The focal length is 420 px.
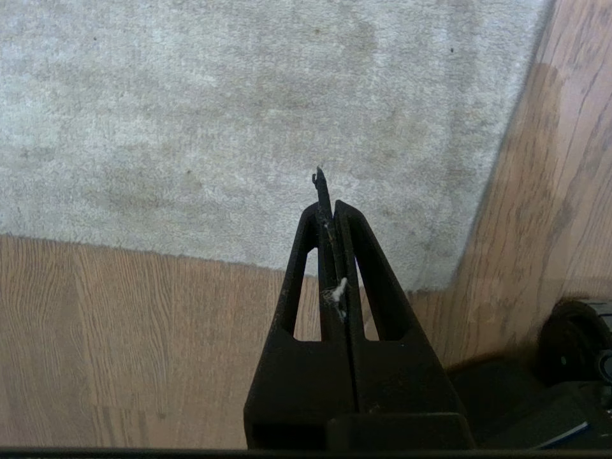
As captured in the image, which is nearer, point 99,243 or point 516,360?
point 99,243

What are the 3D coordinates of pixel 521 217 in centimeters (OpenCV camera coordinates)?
(25.4, -1.5, 49.5)

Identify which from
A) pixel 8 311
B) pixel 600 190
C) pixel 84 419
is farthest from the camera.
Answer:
pixel 84 419

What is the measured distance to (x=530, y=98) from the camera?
0.444m

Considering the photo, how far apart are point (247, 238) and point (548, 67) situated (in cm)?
37.0

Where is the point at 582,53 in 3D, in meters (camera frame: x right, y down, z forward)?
(0.280, -0.178, 0.426)

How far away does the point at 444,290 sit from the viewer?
532 millimetres

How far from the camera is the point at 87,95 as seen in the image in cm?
43.9

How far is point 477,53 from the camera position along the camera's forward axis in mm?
417

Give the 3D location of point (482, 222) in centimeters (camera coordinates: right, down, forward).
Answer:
(21.0, -0.9, 49.8)

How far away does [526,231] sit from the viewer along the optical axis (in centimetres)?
50.1

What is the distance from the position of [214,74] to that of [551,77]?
34.8cm

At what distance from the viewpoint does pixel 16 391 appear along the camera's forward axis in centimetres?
61.7

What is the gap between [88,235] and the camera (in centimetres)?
50.4

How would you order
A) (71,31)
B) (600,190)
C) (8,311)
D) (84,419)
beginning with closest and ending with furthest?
1. (71,31)
2. (600,190)
3. (8,311)
4. (84,419)

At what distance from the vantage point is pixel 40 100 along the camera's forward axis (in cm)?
44.3

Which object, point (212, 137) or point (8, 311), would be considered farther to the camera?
point (8, 311)

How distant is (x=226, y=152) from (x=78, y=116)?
166 millimetres

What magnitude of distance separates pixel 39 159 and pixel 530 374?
0.648m

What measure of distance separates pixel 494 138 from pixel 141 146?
0.384m

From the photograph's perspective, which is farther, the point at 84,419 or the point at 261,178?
the point at 84,419

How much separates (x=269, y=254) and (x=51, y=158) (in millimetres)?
274

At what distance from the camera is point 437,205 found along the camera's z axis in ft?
1.552
